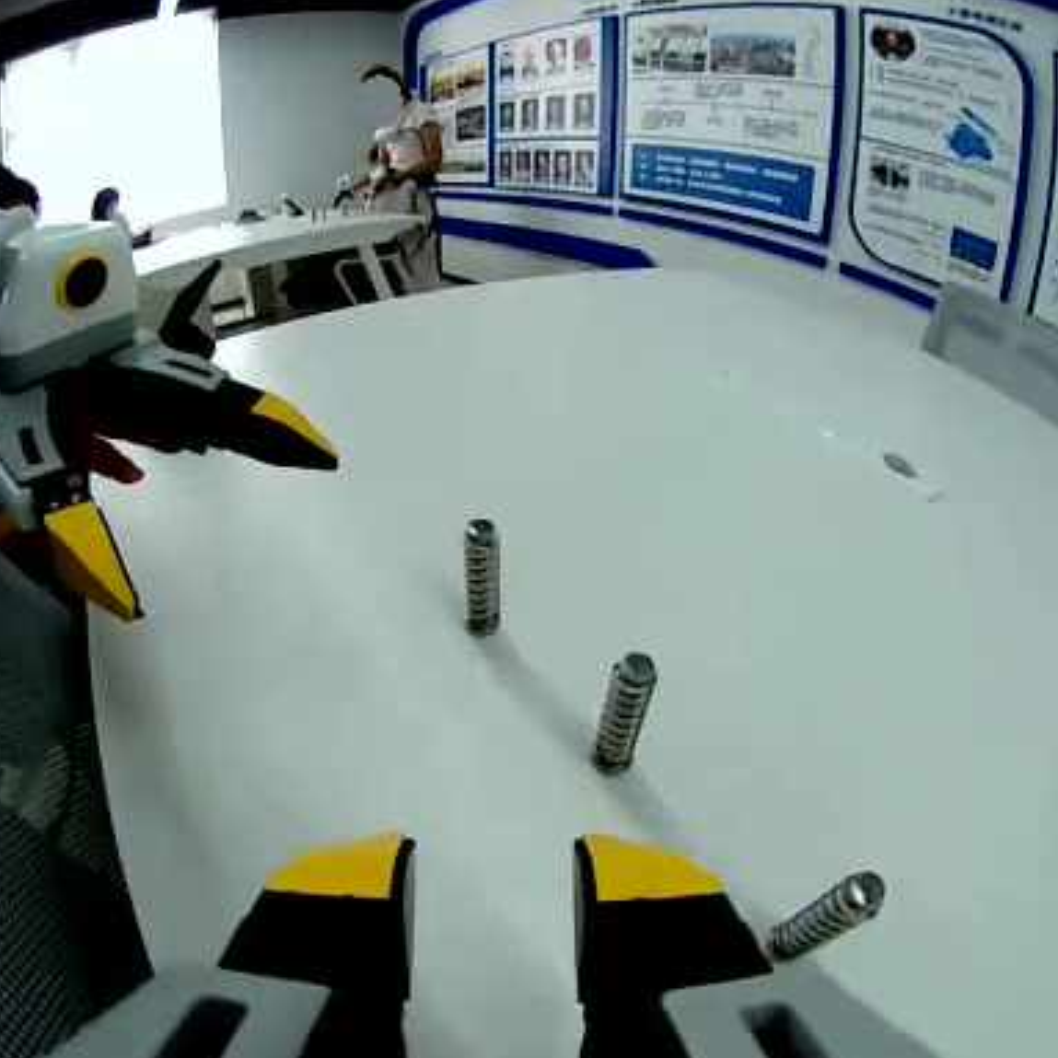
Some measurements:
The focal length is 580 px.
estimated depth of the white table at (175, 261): 167.7 cm
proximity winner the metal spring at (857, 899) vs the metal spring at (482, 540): the metal spring at (857, 899)
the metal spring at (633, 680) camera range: 18.2 cm
